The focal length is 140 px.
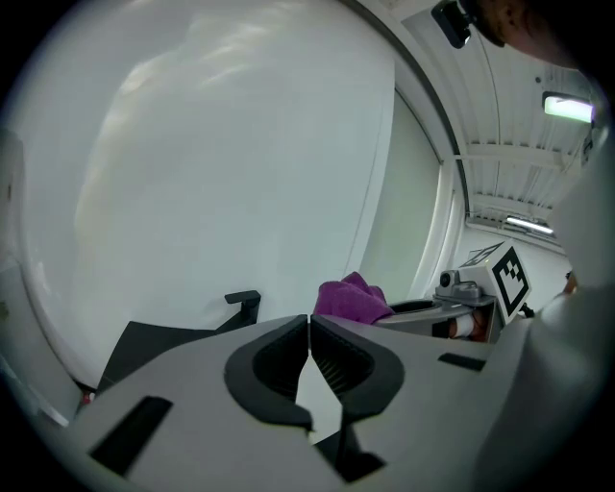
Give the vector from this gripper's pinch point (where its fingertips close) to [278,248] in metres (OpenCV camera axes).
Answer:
(-0.105, -0.045, 0.355)

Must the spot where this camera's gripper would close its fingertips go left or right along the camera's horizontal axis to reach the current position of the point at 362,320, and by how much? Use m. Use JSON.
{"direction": "right", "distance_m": 0.041}

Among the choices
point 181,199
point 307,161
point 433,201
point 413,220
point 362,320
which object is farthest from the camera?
point 433,201

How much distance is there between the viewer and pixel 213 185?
33.0 centimetres

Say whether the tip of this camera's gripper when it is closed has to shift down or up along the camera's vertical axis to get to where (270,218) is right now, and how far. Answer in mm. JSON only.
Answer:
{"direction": "up", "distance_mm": 136}

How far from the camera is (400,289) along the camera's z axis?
5.185 feet

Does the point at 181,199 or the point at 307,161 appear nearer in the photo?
the point at 181,199

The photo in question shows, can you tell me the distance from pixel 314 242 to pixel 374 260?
2.488ft

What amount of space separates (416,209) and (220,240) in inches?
67.78

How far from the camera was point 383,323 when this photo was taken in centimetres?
10.9

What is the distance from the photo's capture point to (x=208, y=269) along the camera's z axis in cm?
37.0

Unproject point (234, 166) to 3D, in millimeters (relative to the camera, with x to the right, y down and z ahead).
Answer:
(-200, -217, 344)

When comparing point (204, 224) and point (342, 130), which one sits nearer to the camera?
point (204, 224)

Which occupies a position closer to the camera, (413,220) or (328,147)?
(328,147)

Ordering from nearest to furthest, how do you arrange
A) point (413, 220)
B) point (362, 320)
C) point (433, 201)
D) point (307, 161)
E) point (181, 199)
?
point (362, 320) < point (181, 199) < point (307, 161) < point (413, 220) < point (433, 201)

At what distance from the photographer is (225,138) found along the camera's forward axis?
0.309 m

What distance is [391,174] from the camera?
965 mm

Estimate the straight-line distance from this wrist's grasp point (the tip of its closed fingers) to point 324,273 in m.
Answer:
0.487

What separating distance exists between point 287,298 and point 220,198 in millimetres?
408

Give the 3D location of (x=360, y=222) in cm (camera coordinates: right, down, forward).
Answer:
(23.6, -10.5, 62.4)

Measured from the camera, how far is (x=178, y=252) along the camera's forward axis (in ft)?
1.047

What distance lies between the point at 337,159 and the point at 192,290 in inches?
26.11

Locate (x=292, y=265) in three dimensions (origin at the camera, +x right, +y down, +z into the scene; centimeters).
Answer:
(-5.5, 7.1, 50.6)

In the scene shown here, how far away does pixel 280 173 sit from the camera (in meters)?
0.409

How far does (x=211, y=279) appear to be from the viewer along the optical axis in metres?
0.381

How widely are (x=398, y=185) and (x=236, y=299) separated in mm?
1329

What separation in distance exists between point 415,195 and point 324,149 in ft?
4.313
